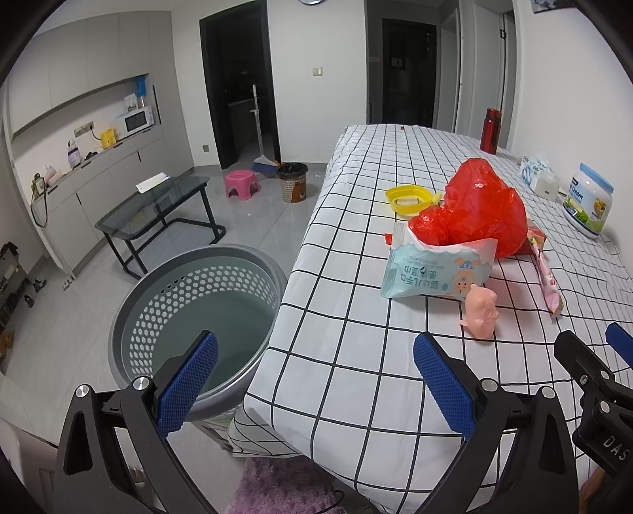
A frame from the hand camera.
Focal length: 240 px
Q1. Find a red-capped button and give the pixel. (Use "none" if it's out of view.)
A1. none

Q2. Give me the depth of the pink stool. (Use "none" if it's out of view.)
A2. 1923 millimeters

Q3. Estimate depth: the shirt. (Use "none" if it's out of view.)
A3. none

Q4. Can you tell how far the small brown bin is from the camera? (Use "none" if it's out of view.)
A4. 1807 millimeters

Q5. What is the depth value of point 515,339?
A5. 181 millimeters

Q6. Compare the depth of point 481,370 and point 151,224; which is closer to the camera?
A6. point 481,370

Q7. Find the grey perforated laundry basket. Give the pixel, then the depth in mm. (Use "none" if it's out of view.)
A7. 190,285, 378 millimeters

